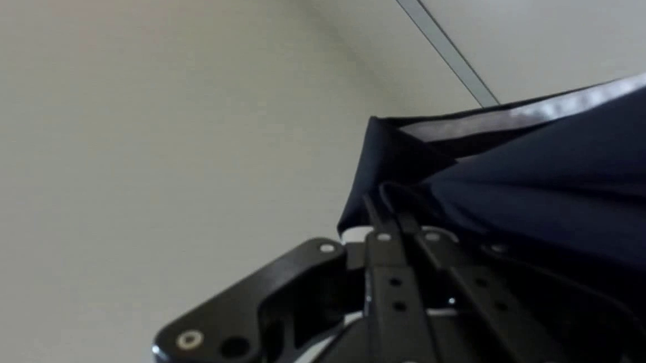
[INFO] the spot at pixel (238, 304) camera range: 10 centimeters
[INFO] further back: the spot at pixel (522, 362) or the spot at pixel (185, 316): the spot at pixel (185, 316)
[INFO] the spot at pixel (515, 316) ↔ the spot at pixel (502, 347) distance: 1 centimeter
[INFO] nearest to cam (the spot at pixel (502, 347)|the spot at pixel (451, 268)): the spot at pixel (502, 347)
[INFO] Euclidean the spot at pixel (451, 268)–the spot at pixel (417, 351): 4 centimeters
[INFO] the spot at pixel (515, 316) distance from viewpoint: 9 centimeters
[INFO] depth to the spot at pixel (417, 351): 7 centimeters
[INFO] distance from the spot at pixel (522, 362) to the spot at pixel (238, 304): 6 centimeters
